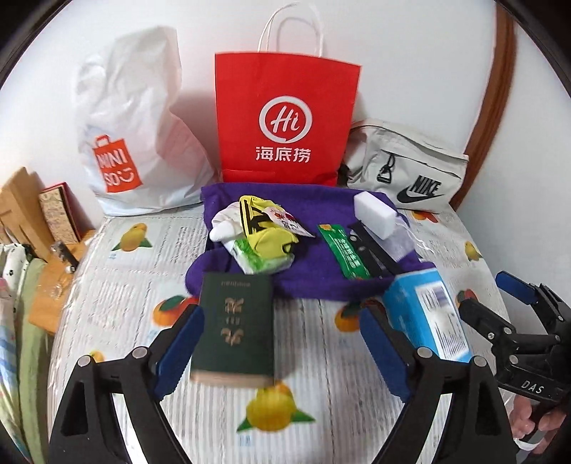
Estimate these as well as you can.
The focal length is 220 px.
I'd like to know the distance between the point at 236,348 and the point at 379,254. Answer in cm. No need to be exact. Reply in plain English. Around 26 centimeters, point to point.
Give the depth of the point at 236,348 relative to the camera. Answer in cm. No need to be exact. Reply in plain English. 18 centimeters or so.
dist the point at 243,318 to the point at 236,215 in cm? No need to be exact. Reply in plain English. Straight line: 17 centimeters.
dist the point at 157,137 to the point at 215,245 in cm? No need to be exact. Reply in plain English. About 18 centimeters, straight-line.
